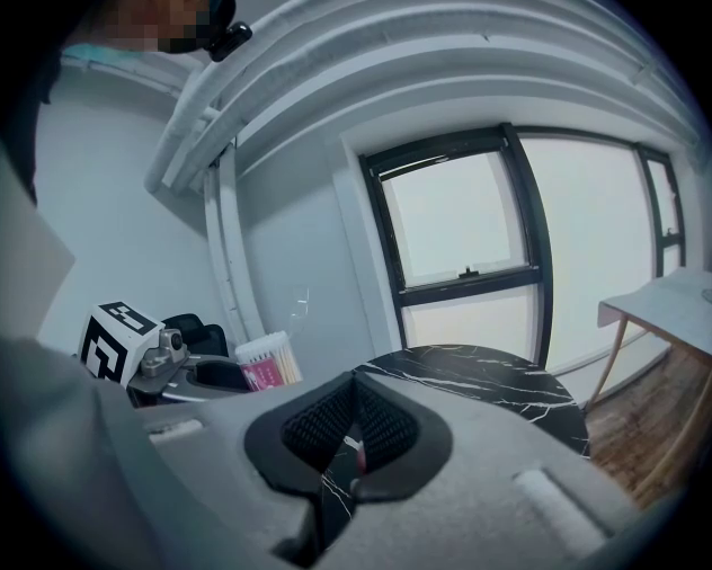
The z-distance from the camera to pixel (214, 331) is thirty-two inches.
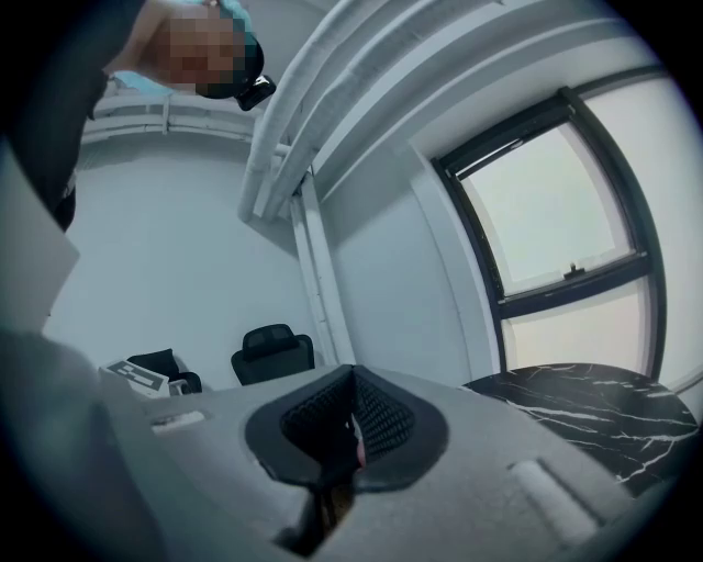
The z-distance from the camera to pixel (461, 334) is twenty-three inches.
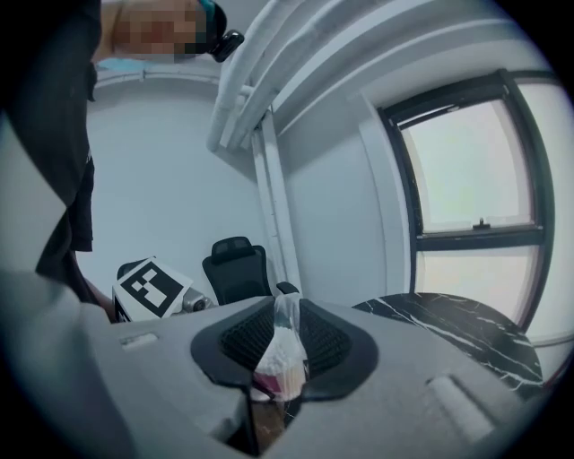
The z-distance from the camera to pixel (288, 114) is thirty-five inches.
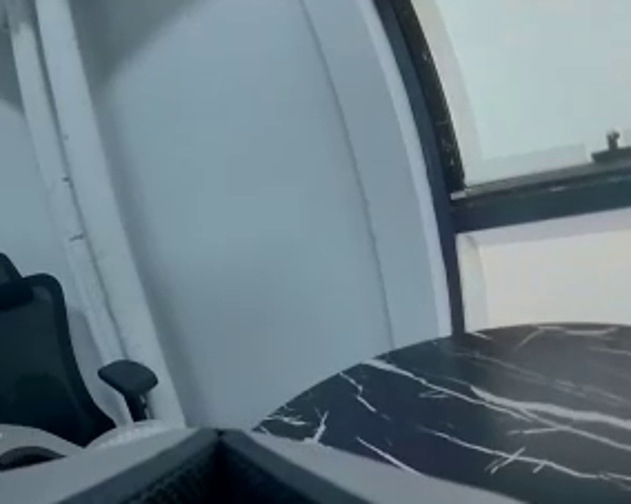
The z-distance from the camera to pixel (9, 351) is twenty-five inches.
